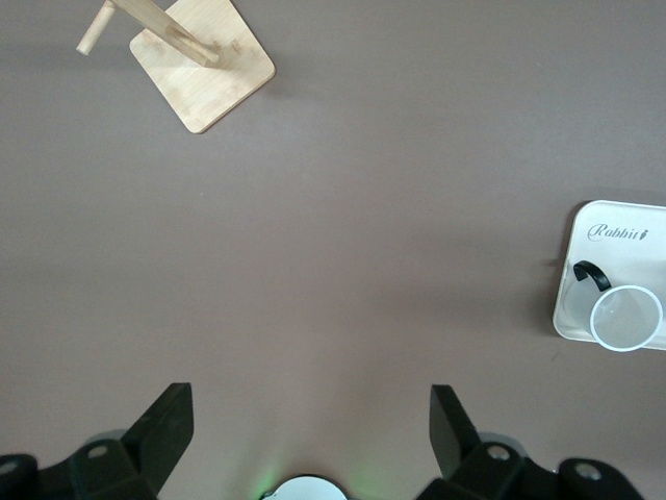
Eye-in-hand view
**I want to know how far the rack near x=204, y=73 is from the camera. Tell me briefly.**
Maybe 0.594 meters.

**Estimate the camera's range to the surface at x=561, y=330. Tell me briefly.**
Maybe 0.633 meters.

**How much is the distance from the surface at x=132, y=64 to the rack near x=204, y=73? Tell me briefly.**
approx 0.115 meters

